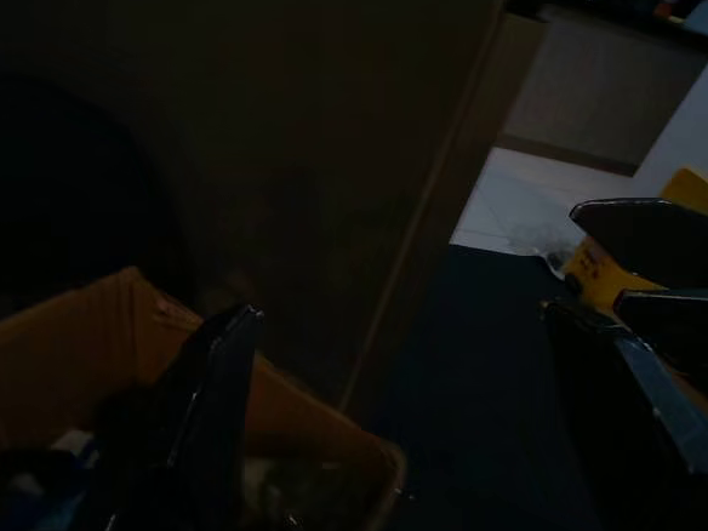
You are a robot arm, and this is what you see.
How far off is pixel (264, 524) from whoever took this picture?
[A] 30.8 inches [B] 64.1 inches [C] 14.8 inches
[C]
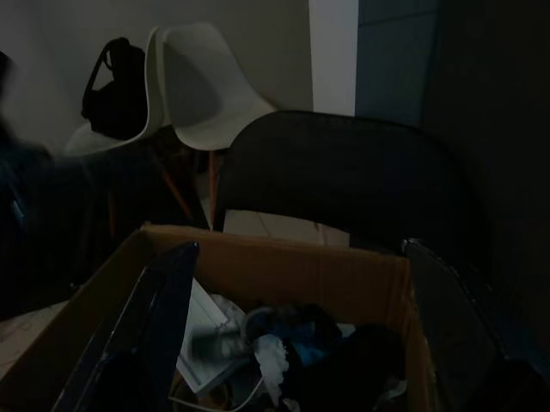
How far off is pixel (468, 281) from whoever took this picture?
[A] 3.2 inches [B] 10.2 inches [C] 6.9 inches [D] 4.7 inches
[A]
